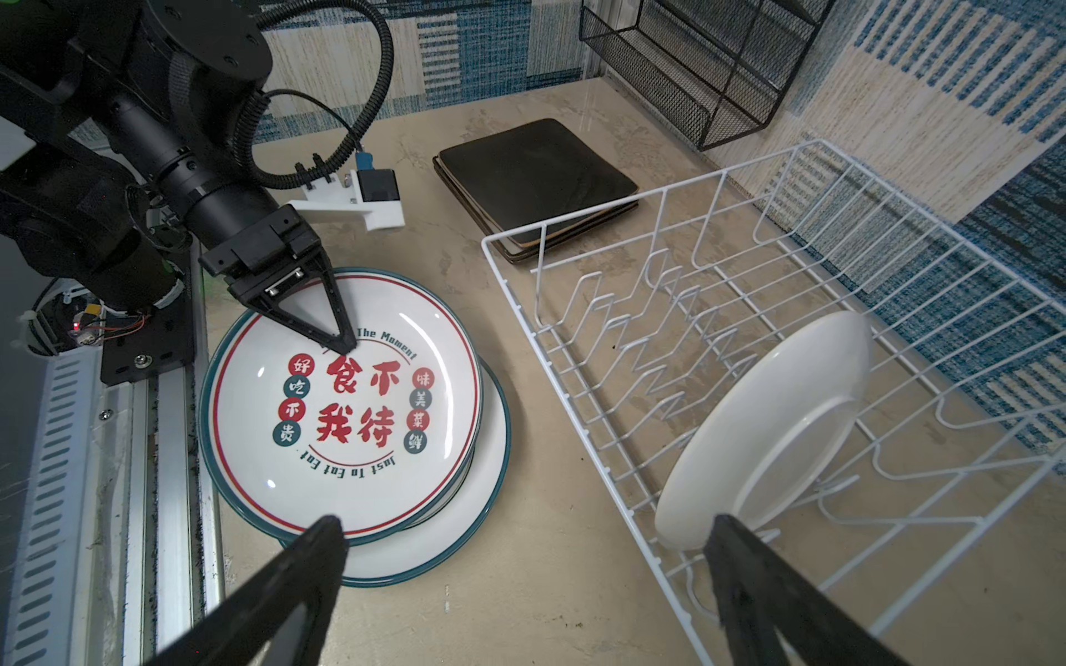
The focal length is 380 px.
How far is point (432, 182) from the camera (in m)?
0.539
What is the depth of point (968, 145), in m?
0.383
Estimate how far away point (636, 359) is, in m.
0.400
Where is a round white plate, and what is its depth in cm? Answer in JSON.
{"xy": [772, 435], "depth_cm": 20.7}
